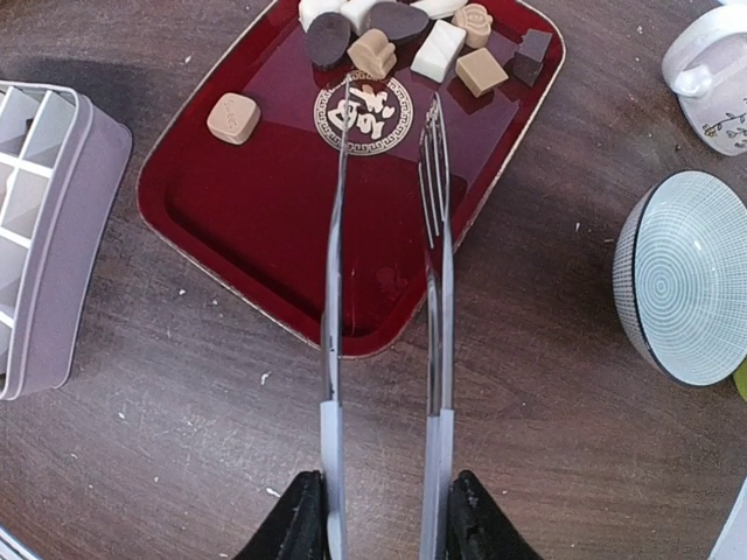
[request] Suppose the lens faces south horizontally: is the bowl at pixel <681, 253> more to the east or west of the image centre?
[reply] West.
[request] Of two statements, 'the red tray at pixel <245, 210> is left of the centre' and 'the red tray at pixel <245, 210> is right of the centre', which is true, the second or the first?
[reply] The first.
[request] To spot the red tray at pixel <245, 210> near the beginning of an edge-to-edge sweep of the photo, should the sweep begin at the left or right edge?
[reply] Left.
